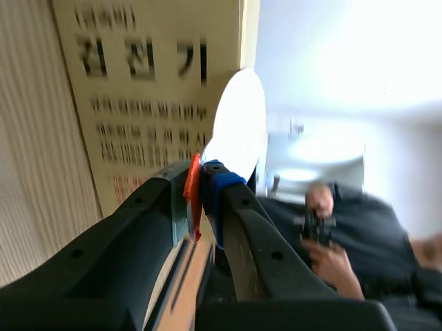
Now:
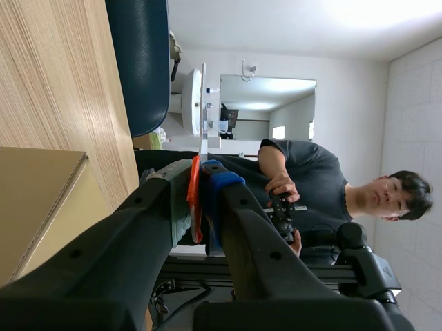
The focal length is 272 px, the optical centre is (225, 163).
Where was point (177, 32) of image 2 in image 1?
hidden
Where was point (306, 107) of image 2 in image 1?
[353, 176]
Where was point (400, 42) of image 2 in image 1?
out of view
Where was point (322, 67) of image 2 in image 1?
[369, 137]
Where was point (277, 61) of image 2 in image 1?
[324, 130]
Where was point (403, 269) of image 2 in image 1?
out of view
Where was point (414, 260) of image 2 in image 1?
out of view
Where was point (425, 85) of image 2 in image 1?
out of view
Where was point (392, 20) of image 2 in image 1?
out of view
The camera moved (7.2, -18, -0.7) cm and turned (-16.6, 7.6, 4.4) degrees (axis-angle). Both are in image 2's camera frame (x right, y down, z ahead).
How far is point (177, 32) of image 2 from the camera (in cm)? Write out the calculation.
In image 1: hidden, so can't triangulate
Depth: about 231.3 cm
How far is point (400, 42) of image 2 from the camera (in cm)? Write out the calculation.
In image 1: out of view, so can't triangulate
Depth: about 220.4 cm
